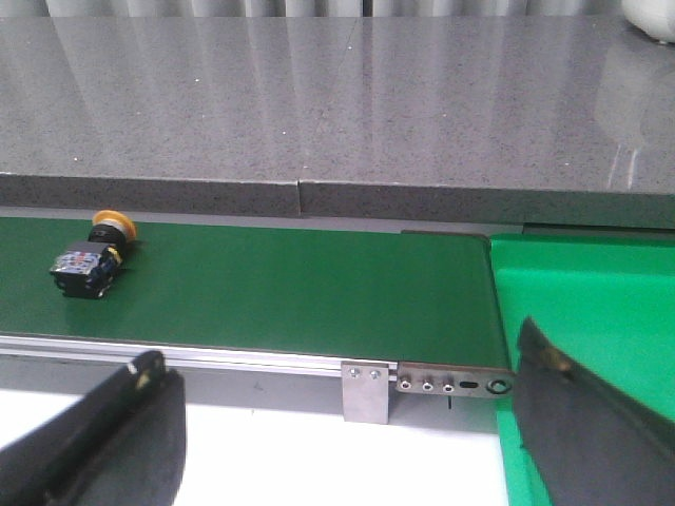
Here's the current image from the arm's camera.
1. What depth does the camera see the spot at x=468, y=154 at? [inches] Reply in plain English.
In this image, the depth of the spot at x=468, y=154 is roughly 21.4 inches.
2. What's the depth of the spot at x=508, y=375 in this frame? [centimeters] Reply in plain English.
Along the camera's viewing axis, the spot at x=508, y=375 is 34.9 centimeters out.
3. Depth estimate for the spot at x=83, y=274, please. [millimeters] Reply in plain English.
The distance between the lens and the spot at x=83, y=274 is 404 millimeters.
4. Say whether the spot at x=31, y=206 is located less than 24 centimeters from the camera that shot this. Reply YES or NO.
NO.
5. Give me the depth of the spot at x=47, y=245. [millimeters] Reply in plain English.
The camera is separated from the spot at x=47, y=245 by 480 millimeters.
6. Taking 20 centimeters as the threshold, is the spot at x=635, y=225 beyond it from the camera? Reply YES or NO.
YES.
